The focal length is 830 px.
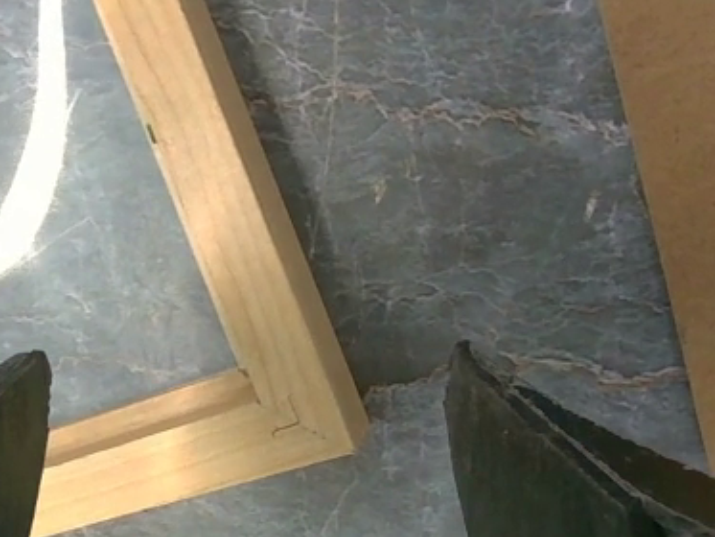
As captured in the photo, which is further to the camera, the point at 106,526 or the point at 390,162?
the point at 106,526

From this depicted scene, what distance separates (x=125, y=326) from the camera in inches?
7.18

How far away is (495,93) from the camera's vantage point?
159 millimetres

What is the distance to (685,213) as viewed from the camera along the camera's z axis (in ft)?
0.510

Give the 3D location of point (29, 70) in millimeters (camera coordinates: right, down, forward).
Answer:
(-73, -44, 176)

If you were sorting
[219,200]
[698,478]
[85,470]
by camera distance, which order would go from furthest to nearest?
[85,470] > [219,200] > [698,478]

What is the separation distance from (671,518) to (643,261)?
0.088m

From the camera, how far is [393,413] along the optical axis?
17.4 cm

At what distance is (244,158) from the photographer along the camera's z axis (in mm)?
158

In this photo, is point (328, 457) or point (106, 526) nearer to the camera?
point (328, 457)

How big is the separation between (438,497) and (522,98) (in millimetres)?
82

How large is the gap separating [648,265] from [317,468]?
7.8cm

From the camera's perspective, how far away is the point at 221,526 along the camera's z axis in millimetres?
187

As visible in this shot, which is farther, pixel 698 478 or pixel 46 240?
pixel 46 240

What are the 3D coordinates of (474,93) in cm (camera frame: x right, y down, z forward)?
(2.1, -3.3, 16.0)

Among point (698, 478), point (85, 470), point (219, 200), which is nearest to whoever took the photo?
point (698, 478)

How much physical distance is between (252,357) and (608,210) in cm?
7.3

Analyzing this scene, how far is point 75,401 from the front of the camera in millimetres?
188

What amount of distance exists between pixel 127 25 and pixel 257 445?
87 mm

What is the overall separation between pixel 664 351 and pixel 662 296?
0.011 metres

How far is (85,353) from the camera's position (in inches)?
7.31

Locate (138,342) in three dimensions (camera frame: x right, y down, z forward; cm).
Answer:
(-5.0, 1.7, 18.2)

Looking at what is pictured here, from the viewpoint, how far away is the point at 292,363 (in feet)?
0.529
